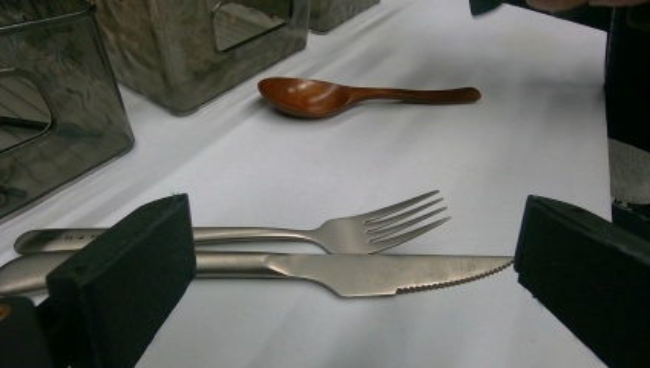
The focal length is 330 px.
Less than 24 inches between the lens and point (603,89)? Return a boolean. true
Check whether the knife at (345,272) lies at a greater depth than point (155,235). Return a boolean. true
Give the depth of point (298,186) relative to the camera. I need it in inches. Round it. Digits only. 8
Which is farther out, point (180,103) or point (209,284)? point (180,103)
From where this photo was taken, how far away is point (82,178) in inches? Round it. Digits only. 7
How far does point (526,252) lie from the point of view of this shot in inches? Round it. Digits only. 3
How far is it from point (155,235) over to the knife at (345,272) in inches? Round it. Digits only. 4
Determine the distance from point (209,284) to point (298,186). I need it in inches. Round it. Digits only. 3
